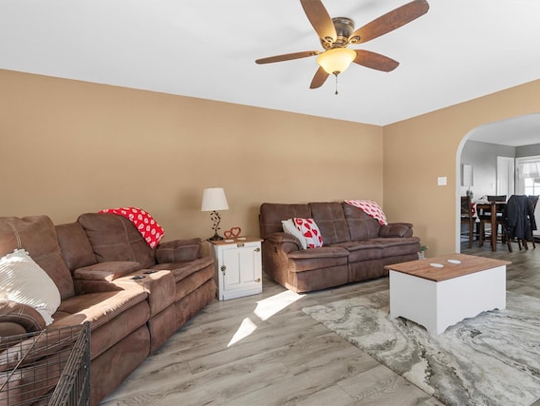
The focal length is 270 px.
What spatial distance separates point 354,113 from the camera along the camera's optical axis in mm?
4460

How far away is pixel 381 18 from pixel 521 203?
523cm

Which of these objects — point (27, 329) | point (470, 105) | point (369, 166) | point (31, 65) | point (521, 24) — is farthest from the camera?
point (369, 166)

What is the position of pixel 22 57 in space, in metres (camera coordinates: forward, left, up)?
(2.51, 2.33, 1.36)

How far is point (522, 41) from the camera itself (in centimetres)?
241

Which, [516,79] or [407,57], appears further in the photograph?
[516,79]

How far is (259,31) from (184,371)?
8.48 feet

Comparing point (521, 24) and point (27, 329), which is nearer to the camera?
point (27, 329)

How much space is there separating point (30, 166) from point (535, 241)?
887 centimetres

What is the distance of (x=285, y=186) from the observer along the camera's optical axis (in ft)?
14.1

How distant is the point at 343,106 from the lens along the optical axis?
13.3 feet

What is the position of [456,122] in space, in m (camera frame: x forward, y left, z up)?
(4.03, -2.78, 1.21)

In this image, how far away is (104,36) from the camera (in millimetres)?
2237

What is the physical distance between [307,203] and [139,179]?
2529mm

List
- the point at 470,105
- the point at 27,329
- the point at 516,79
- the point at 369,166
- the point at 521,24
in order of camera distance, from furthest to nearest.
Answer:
the point at 369,166, the point at 470,105, the point at 516,79, the point at 521,24, the point at 27,329

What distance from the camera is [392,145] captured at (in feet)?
16.6

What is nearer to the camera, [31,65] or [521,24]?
[521,24]

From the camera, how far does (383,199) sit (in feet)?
17.3

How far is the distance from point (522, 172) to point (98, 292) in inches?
380

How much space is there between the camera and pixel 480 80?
10.5ft

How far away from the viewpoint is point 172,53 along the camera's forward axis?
2522mm

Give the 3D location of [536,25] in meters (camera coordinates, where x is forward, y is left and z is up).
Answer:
(2.18, -2.16, 1.44)

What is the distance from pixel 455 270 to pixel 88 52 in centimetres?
381
